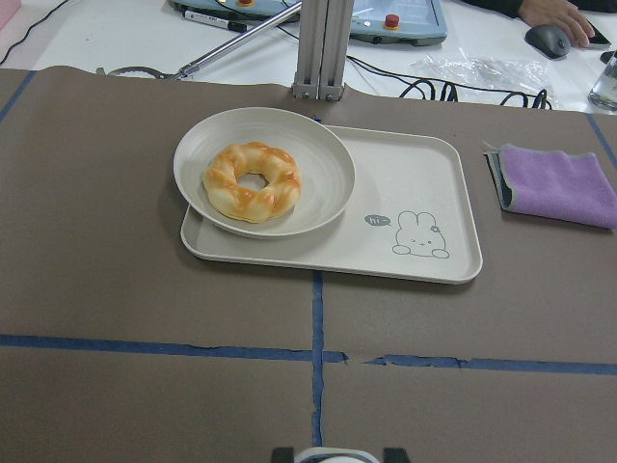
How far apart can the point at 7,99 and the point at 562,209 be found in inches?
27.42

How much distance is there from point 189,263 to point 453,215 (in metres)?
0.293

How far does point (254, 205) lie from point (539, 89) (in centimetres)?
71.5

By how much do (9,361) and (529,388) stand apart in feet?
1.440

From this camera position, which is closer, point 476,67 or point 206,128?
point 206,128

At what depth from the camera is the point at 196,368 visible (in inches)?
14.77

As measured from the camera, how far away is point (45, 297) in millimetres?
405

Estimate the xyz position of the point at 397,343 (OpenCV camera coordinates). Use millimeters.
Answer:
(80, 99, 404)

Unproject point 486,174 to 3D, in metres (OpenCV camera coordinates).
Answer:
(0.222, -0.075, 0.560)

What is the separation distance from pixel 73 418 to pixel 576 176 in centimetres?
58.7

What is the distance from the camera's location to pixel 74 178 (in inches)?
19.67

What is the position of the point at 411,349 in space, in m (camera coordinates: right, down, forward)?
(0.091, 0.103, 0.402)

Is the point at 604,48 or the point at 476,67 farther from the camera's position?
the point at 604,48

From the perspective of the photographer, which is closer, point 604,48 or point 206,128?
point 206,128

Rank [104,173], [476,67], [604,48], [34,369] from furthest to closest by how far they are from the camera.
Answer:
[604,48]
[476,67]
[104,173]
[34,369]

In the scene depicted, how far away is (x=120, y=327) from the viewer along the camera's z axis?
0.393 m

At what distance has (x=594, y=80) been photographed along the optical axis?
3.061 feet

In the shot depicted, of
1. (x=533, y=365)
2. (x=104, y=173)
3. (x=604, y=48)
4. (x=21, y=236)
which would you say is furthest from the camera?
(x=604, y=48)

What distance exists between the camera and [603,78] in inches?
34.10

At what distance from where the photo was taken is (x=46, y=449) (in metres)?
0.327

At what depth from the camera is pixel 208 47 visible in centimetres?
89.7

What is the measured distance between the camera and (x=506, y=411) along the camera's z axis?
1.225 ft

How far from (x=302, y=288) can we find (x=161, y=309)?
0.429 feet
